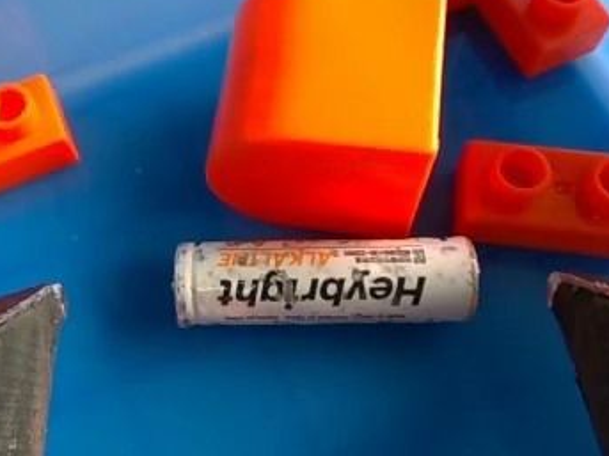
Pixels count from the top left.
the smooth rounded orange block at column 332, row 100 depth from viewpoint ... 10.0 centimeters
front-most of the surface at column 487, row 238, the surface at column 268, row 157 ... the surface at column 268, row 157
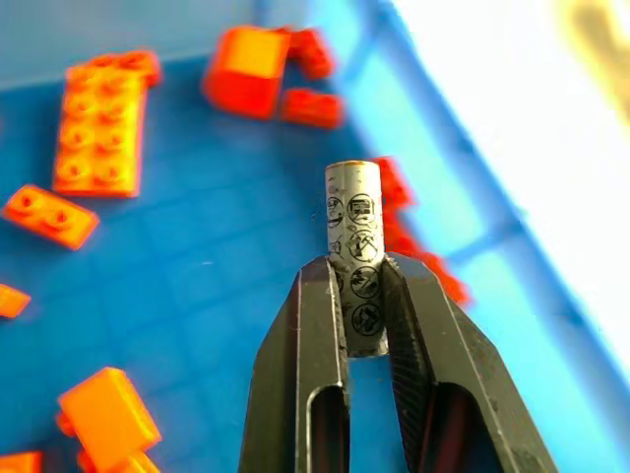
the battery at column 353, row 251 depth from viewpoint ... 9.2 centimeters
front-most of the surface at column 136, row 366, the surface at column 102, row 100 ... the surface at column 136, row 366
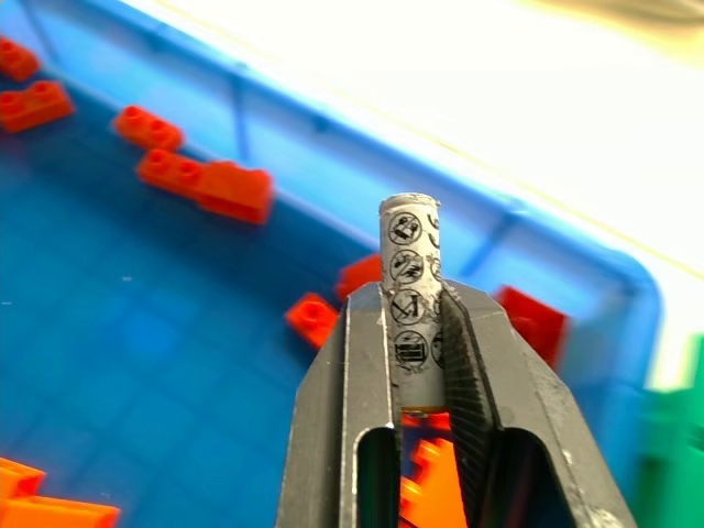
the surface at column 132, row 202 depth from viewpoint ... 19.6 centimeters
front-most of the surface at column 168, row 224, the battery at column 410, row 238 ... the battery at column 410, row 238
